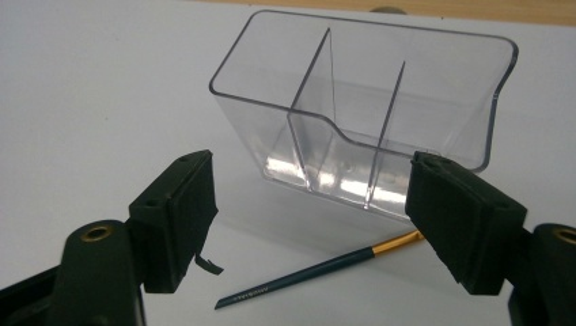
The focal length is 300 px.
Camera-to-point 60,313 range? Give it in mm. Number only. 46
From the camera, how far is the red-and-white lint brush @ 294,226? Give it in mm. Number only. Can't see any red-and-white lint brush.
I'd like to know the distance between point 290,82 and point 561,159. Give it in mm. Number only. 193
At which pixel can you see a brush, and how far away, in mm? 319,269, 190mm
